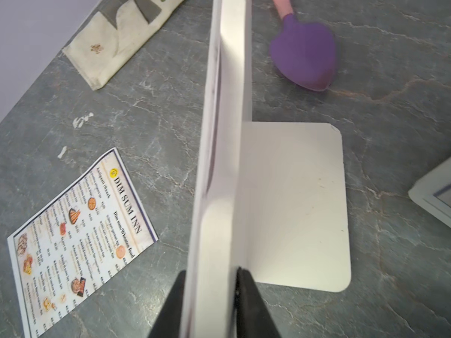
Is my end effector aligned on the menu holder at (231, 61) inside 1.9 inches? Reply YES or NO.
NO
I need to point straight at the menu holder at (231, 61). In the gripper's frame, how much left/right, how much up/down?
right 0.2 inches, up 2.9 inches
